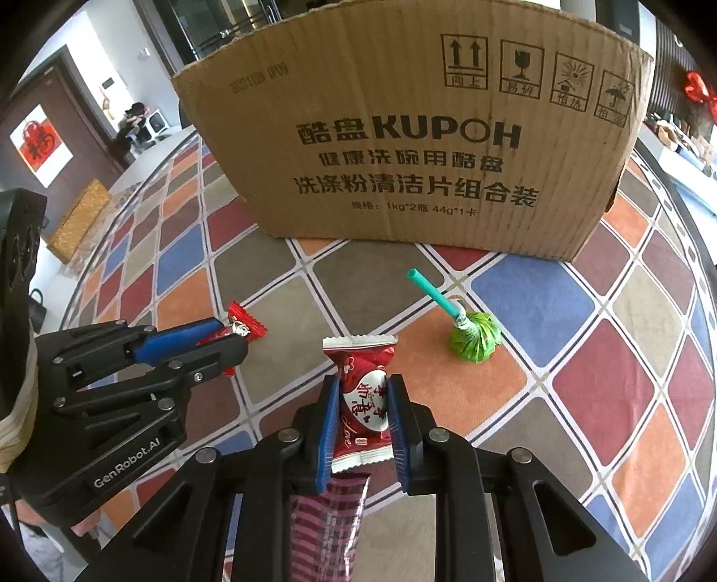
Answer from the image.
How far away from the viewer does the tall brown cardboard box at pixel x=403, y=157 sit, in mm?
116 millimetres.
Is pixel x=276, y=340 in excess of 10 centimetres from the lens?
Yes.
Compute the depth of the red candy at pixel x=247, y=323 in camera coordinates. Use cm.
15.5 centimetres.
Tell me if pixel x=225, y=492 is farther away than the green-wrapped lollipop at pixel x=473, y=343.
No.
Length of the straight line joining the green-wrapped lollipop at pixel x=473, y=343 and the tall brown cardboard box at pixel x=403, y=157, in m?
0.094 metres.
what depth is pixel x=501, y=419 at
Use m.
0.120 metres.
